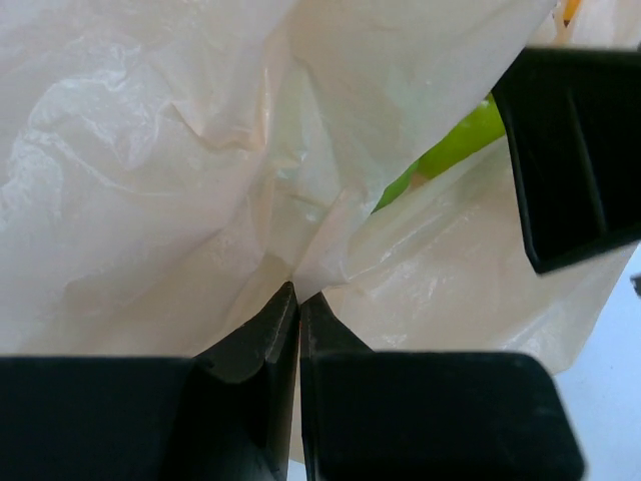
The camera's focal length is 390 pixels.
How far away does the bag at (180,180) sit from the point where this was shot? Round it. 0.18 m
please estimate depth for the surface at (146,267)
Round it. 0.18 m
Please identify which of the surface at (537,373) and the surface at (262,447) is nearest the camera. the surface at (537,373)
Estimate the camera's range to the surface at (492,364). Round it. 0.03 m
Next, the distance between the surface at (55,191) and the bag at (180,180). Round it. 0.05 m
